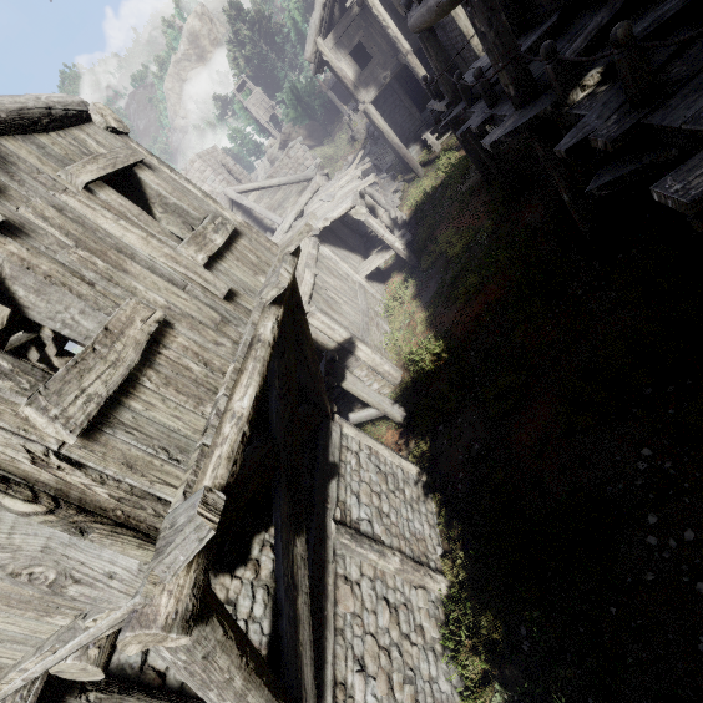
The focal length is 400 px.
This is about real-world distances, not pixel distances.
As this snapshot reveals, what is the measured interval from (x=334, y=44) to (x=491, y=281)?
15.4 m

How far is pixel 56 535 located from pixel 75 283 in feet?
6.03

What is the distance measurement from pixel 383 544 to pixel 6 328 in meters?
6.95

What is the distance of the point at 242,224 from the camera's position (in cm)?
558

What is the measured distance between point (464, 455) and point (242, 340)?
5992 millimetres

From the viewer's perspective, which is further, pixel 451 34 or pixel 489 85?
pixel 451 34

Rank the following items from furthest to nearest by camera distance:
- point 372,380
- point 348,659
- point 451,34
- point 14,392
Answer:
point 451,34
point 372,380
point 348,659
point 14,392

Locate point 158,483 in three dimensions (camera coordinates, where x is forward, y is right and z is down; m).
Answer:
(2.48, -1.18, 0.81)

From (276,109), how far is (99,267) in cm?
7121

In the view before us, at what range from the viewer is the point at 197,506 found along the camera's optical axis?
2105mm

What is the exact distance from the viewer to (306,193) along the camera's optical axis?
18.6 metres

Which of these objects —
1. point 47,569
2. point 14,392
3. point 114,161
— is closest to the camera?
point 47,569

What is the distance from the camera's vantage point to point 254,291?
15.6 feet

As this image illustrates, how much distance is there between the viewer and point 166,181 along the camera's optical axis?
196 inches

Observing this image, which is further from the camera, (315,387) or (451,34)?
(451,34)

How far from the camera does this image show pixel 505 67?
6075mm

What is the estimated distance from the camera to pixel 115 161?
4300mm

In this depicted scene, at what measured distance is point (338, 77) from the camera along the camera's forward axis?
2088cm

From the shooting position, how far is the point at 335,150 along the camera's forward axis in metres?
41.3

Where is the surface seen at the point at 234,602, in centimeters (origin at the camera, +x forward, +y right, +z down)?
(452, -130, 282)

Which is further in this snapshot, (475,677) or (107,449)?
(475,677)

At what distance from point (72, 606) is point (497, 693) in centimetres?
610

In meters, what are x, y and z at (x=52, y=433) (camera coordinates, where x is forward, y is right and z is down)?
(2.24, -1.63, 0.45)
